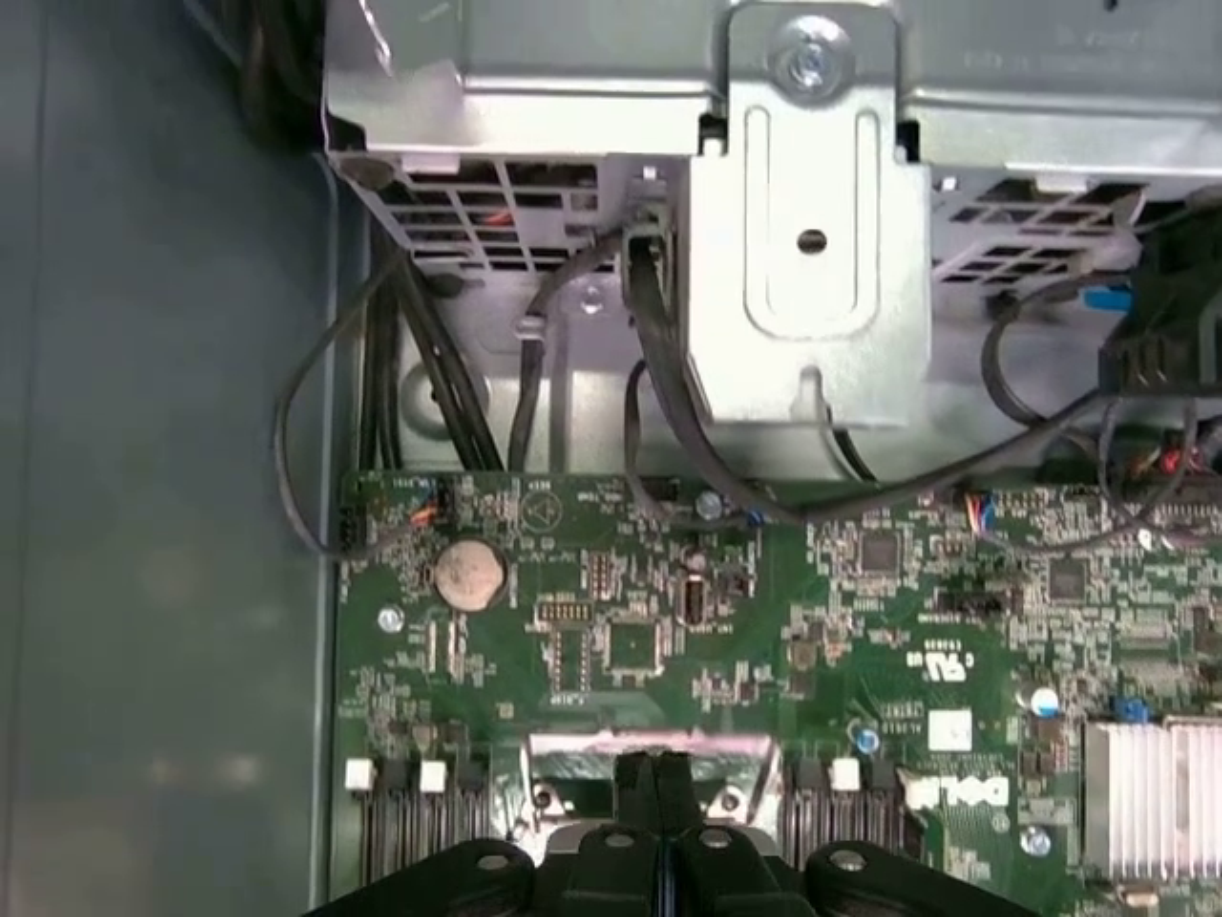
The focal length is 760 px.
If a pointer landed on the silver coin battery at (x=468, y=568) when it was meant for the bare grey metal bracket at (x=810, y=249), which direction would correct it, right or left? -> right
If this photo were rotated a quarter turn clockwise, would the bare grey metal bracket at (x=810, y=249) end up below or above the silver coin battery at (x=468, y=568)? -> below
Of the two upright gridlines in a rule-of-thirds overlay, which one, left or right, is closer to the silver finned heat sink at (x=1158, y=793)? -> right
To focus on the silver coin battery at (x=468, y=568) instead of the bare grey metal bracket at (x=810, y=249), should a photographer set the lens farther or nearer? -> farther
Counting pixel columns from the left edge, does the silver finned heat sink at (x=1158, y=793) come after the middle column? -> yes
